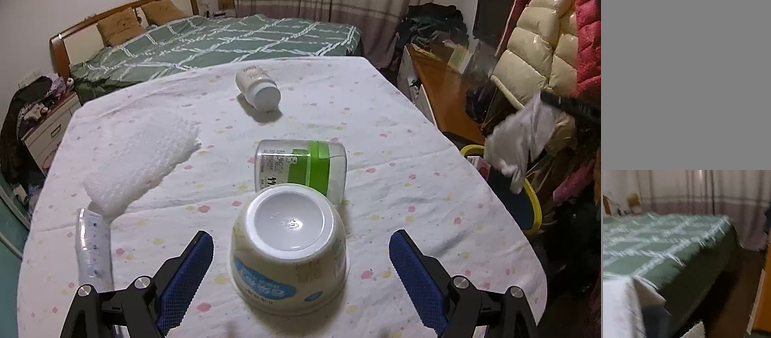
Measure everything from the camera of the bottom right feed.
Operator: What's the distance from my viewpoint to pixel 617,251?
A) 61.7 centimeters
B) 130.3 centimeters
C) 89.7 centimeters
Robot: B
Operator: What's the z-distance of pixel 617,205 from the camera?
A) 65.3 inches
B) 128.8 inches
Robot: B
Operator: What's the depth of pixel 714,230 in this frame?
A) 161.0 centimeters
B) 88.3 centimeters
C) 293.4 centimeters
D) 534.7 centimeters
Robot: A
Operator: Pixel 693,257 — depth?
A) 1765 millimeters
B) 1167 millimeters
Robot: B
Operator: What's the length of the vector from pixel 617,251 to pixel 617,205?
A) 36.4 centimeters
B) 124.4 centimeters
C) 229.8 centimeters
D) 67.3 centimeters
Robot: C
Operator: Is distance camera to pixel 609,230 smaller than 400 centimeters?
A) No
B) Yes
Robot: B
